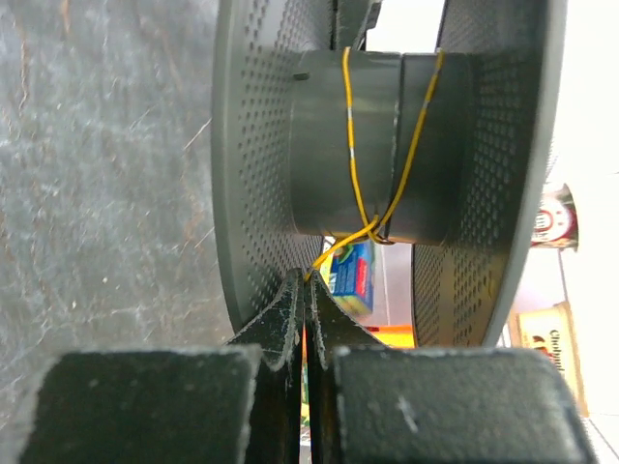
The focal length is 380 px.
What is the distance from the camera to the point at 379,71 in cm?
14.4

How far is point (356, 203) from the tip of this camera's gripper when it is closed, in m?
0.038

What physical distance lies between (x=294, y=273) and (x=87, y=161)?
19.3 centimetres

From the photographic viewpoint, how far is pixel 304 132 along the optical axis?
14.4 cm

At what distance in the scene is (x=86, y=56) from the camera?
0.864ft

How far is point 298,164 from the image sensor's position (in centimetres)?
14.7

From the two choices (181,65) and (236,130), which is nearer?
(236,130)

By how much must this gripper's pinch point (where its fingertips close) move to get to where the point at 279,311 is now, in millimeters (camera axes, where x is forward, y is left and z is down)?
(-48, 5, 3)

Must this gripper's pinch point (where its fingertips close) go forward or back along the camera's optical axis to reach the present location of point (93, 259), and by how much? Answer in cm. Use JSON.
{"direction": "forward", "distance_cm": 10.1}

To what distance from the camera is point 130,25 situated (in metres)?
0.301

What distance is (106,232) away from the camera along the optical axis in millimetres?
262

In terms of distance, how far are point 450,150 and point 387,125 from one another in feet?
0.082

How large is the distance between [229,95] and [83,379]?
3.13 inches

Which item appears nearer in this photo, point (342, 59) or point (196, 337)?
point (342, 59)

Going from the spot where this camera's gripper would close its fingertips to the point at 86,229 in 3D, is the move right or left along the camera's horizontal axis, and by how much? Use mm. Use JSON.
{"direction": "left", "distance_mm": 145}

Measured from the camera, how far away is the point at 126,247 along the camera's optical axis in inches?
10.81

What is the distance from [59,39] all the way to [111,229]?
5.11 inches

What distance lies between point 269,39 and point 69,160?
0.194 meters

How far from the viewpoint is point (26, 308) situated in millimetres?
211

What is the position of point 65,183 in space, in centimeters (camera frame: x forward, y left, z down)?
(23.9, 15.5, -3.2)

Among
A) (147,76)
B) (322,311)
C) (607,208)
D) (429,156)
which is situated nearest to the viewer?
(322,311)

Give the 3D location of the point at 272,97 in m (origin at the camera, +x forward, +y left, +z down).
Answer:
(0.123, 0.012, -0.044)

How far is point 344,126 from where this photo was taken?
145 millimetres

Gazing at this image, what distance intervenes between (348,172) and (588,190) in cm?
31.9

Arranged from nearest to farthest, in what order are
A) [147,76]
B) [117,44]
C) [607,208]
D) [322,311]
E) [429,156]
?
[322,311]
[429,156]
[117,44]
[147,76]
[607,208]

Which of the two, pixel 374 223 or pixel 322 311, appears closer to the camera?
pixel 322 311

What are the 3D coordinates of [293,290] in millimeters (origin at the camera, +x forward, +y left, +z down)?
(121, 5, 18)
